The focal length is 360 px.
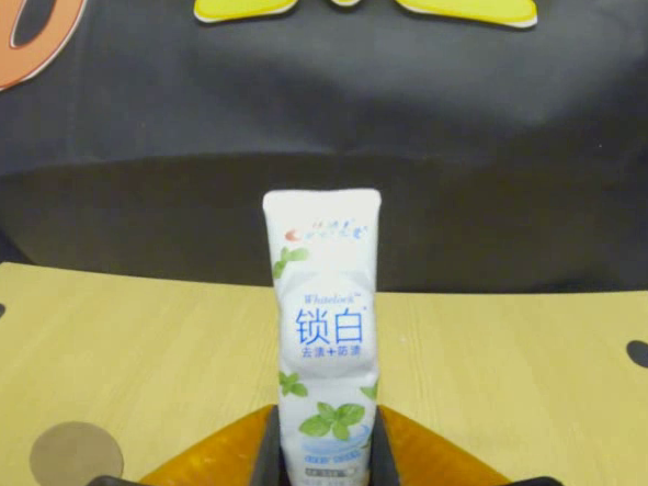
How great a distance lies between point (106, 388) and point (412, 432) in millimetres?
286

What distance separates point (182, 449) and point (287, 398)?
177 mm

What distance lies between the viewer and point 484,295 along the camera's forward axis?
0.41 meters

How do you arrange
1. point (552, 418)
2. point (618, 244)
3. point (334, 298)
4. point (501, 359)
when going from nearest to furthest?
point (334, 298) → point (552, 418) → point (501, 359) → point (618, 244)

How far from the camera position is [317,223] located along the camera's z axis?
0.12m

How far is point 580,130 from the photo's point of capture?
293mm

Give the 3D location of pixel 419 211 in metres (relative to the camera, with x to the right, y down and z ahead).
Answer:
(0.104, -0.040, 0.374)

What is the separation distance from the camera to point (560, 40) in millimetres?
249

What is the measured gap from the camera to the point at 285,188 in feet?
1.24

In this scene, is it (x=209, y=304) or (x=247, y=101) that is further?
(x=209, y=304)

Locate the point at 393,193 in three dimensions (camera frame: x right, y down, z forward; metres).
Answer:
(0.074, -0.060, 0.367)

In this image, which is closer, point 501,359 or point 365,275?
point 365,275

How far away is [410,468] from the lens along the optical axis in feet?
0.28

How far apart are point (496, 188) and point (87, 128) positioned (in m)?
0.50

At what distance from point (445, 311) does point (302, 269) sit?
0.32 m

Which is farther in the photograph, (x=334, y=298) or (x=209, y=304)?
(x=209, y=304)

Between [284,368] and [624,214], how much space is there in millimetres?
467

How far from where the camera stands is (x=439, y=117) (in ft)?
1.05

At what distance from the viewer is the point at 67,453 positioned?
177 millimetres

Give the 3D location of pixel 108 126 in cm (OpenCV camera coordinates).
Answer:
(-26.4, -16.6, 35.3)

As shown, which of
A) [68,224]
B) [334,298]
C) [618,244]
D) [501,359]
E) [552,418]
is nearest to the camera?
[334,298]

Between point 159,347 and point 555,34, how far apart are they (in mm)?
563

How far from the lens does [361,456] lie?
0.335 feet
